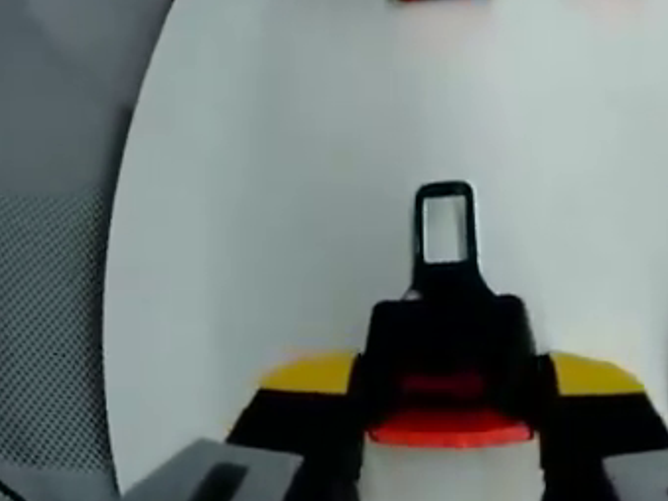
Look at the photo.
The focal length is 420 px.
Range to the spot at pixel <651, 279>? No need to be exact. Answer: Roughly 11 centimetres
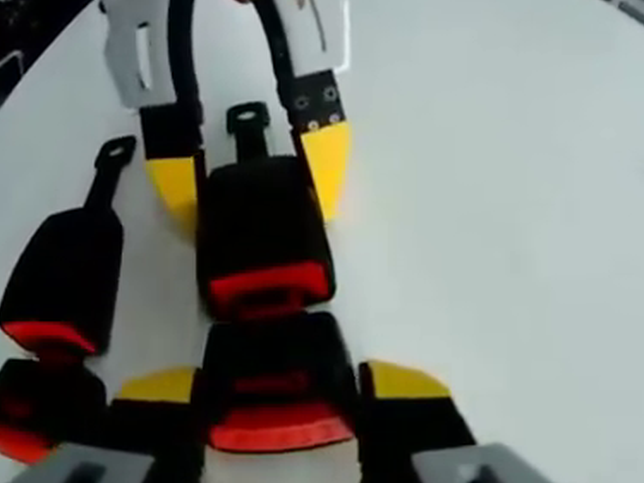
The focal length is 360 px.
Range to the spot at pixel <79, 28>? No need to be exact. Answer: Roughly 43 centimetres
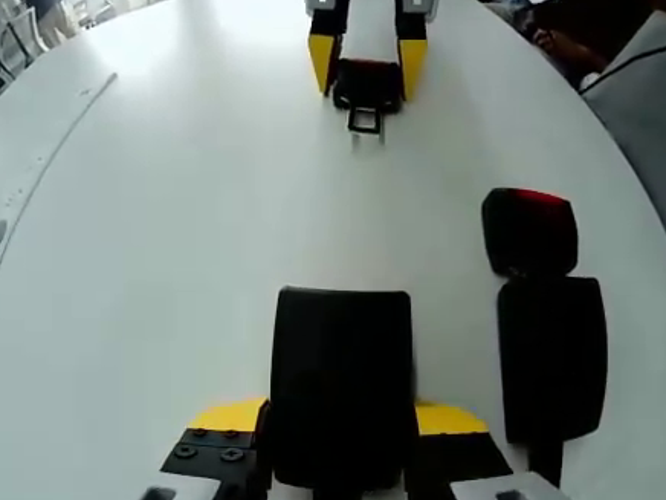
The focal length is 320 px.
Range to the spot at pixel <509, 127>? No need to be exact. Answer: Roughly 22 centimetres
